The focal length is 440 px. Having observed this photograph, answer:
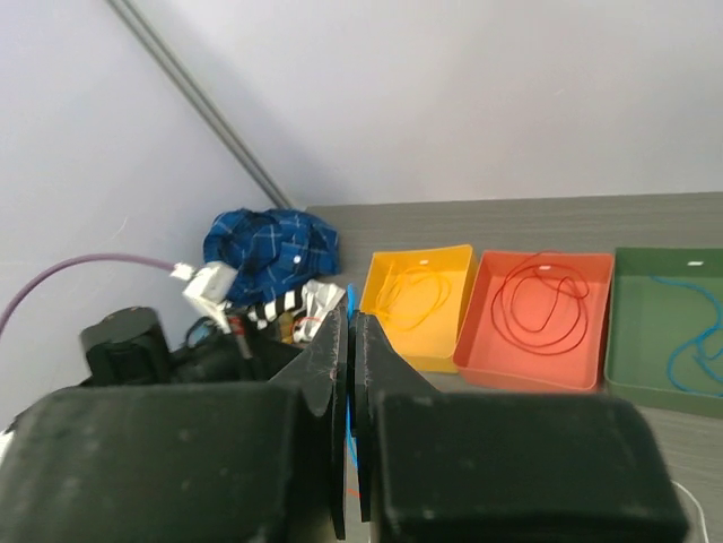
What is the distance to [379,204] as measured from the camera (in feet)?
3.246

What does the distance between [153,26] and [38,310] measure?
53.9 cm

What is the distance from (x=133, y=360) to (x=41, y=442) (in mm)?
406

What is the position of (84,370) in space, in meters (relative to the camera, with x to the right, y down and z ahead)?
(-0.491, 0.175, 0.771)

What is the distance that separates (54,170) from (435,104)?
0.628 m

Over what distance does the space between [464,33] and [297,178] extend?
531 mm

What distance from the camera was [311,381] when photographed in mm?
86

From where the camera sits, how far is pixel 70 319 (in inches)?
29.48

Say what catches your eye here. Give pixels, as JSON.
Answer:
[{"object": "thin blue strand", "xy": [349, 300]}]

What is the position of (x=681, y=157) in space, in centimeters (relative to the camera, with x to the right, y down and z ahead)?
(45.7, -16.2, 62.8)

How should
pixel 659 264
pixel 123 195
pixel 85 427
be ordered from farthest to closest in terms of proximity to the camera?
1. pixel 123 195
2. pixel 659 264
3. pixel 85 427

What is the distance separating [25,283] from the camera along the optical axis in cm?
69.2

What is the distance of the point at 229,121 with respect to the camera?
949 millimetres

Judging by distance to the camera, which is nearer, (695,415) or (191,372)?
(191,372)

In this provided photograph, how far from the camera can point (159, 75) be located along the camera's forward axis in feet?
2.773

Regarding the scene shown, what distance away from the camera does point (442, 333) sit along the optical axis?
2.347 ft

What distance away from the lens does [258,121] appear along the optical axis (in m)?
0.914

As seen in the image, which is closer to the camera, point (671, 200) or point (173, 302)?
point (671, 200)
